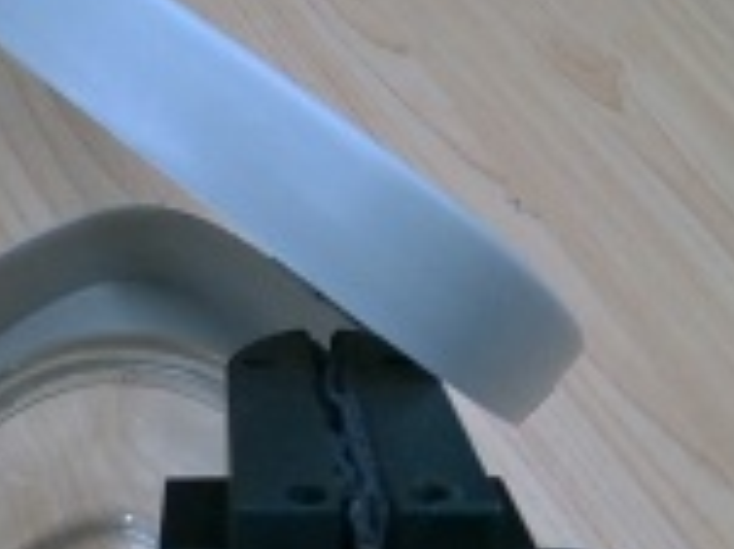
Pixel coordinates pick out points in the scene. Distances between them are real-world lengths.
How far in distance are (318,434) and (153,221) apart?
86 millimetres

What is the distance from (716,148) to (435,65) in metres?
0.101

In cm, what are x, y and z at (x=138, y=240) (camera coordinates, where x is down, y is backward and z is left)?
(-0.5, -17.0, 3.8)

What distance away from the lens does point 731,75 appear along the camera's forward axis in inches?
16.35

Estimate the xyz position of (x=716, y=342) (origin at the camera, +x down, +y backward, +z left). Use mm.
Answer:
(21, -326, -101)

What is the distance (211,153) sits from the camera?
0.296ft

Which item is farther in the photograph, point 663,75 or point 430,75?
point 663,75

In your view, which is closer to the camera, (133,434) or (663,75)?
(133,434)

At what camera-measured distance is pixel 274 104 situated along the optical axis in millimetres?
90

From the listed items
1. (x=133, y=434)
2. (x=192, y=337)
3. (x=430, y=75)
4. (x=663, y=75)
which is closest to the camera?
(x=192, y=337)

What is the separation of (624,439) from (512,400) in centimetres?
20.6

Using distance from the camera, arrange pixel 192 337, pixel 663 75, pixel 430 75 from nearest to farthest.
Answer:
1. pixel 192 337
2. pixel 430 75
3. pixel 663 75

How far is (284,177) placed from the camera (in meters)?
0.090

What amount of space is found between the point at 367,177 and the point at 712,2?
15.39 inches

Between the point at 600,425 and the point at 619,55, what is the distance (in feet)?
0.551

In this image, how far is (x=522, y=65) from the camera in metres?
0.389

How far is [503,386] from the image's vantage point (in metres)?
0.097

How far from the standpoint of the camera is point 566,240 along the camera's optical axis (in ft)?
1.107

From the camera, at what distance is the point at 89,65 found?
3.59 inches

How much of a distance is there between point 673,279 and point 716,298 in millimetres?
14

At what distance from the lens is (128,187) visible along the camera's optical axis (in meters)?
0.307

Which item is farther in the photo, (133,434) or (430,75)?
(430,75)

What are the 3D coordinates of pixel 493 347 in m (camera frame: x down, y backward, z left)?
(0.007, -0.095, -0.011)
